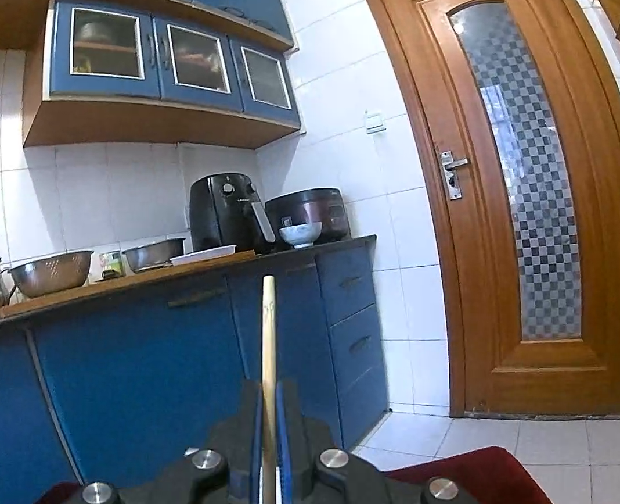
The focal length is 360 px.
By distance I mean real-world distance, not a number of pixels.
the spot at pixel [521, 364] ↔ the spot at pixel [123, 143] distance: 5.7 feet
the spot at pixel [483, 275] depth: 4.0 feet
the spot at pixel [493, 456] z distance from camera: 1.0 feet
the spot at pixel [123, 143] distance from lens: 3.9 feet
